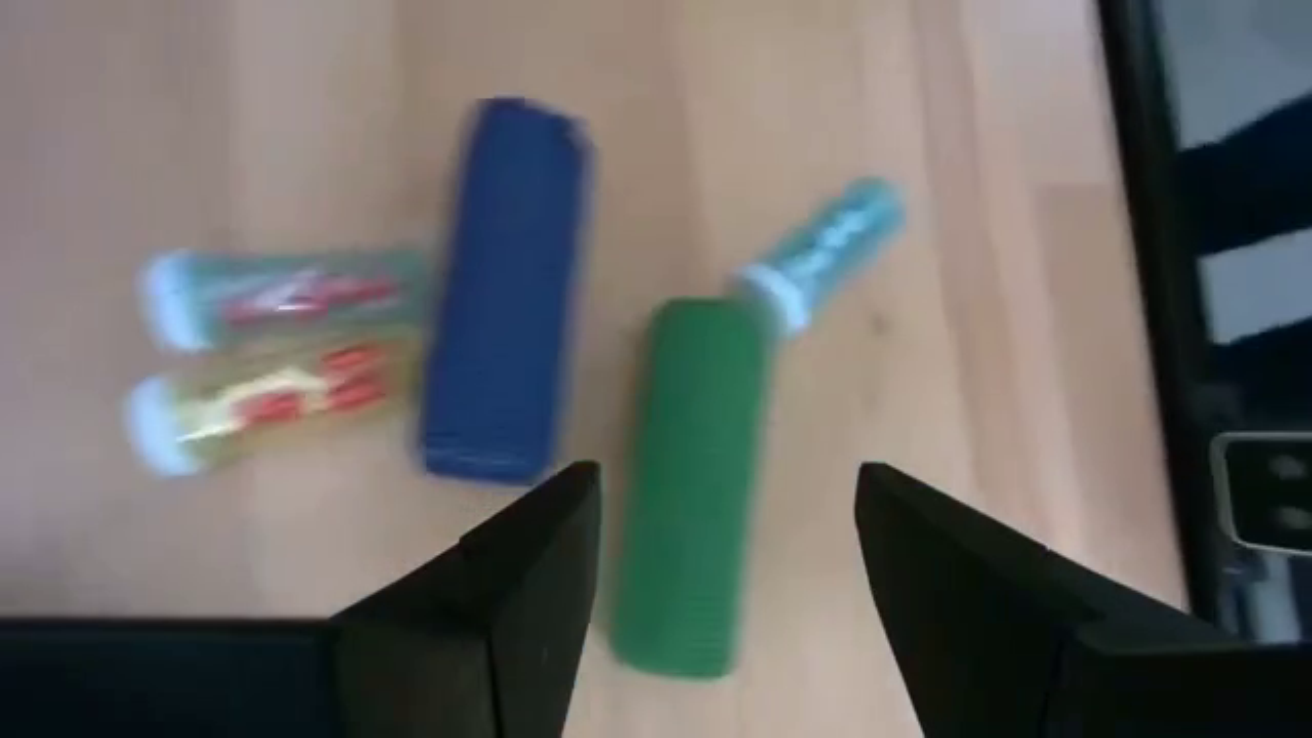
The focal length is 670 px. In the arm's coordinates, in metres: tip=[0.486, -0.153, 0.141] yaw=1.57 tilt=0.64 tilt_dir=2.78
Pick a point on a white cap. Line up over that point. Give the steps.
White cap: at (148, 411)
Spot straight below the gripper: (623, 513)
Offset right in the picture ≈ -0.128 m
Offset up in the picture ≈ 0.027 m
Picture right, in the arm's axes = (cos(yaw), sin(yaw)) = (cos(1.57), sin(1.57)) = (0.001, 1.000)
Picture up, in the arm's axes = (-sin(yaw), cos(yaw)) = (-1.000, 0.001)
Move = offset right · picture right + offset up · picture up = -0.128 · (0.001, 1.000) + 0.027 · (-1.000, 0.001) = (-0.027, -0.128) m
New position = tip + move = (0.486, -0.153) + (-0.027, -0.128) = (0.459, -0.281) m
Length of the move = √((-0.027)² + (-0.128)²) = 0.131 m
Lined up already (within 0.02 m)? 0.131 ≥ 0.02, so no
